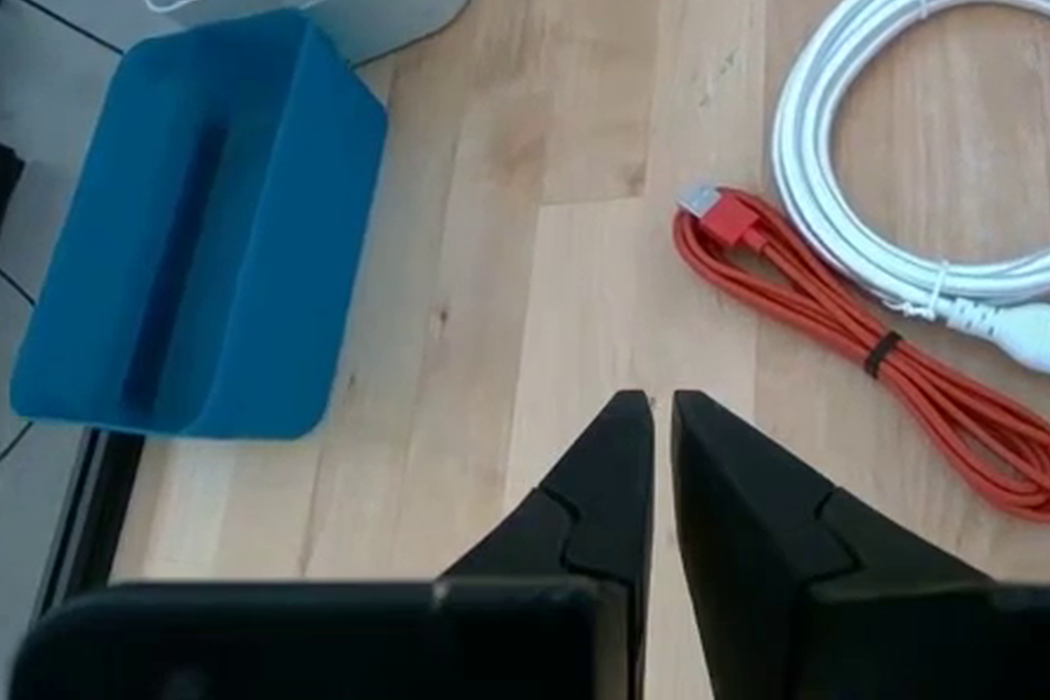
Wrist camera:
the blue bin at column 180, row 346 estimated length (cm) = 20.4
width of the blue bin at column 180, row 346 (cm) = 13.5
